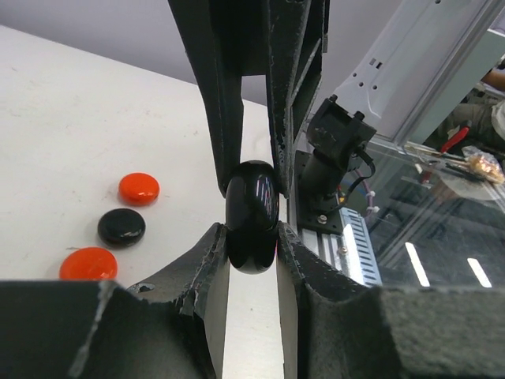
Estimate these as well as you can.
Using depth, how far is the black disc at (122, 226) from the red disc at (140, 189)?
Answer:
approximately 6.3 cm
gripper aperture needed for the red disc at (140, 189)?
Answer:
approximately 4.8 cm
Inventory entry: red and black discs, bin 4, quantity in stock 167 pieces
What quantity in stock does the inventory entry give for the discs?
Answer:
The entry gives 167 pieces in stock.
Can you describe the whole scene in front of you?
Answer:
My gripper's dark fingers reach in from the bottom, around a glossy piece that is part black and part red-orange, and another pair of black fingers reaches down to it from above. To the left, rounded red and black pieces lie on a pale table. In the background on the right there is black equipment on a stand and a glassy dark surface with bright reflections.
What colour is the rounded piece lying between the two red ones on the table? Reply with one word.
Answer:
Black
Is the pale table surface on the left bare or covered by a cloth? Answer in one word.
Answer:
Bare
